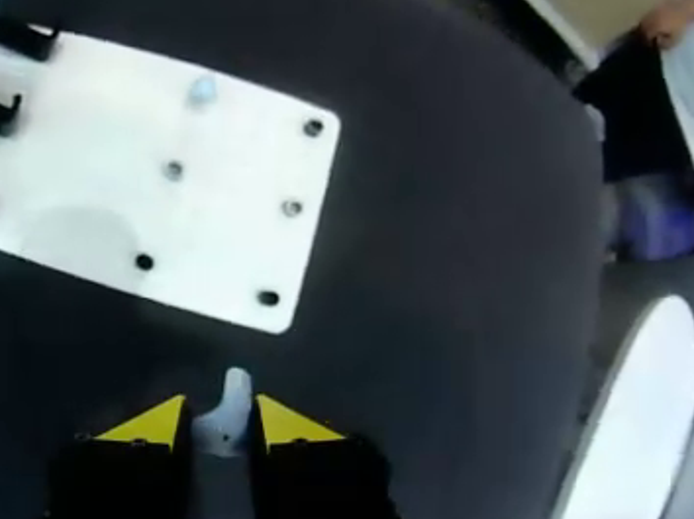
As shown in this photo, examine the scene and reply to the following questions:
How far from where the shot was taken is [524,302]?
0.36 m

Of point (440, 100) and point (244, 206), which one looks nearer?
point (244, 206)

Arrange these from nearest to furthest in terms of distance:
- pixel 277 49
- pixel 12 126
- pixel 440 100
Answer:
pixel 12 126
pixel 277 49
pixel 440 100

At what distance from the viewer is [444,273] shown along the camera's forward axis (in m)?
0.32

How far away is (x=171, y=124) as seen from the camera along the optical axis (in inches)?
9.46

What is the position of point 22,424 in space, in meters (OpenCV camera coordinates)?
(-0.200, 0.111, 0.191)

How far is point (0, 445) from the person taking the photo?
0.18 meters

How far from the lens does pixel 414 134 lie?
1.050 ft

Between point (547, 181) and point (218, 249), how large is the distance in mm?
324

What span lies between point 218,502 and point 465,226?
280 mm

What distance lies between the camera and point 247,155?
0.852ft

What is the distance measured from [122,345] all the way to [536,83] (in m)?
0.46

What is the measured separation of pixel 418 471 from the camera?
0.31 metres

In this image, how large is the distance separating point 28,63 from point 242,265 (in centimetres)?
20.9

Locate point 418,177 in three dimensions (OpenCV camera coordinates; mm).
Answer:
(57, -63, 318)

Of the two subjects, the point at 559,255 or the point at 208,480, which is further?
the point at 559,255

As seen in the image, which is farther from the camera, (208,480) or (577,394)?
(577,394)

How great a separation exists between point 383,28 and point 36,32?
27.3 cm

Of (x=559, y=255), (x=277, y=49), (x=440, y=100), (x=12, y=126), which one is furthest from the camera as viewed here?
(x=559, y=255)

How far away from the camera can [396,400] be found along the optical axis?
0.986ft

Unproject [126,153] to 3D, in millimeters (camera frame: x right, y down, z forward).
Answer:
(-135, -68, 228)

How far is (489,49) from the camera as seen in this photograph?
367 millimetres

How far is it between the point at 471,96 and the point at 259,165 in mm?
213
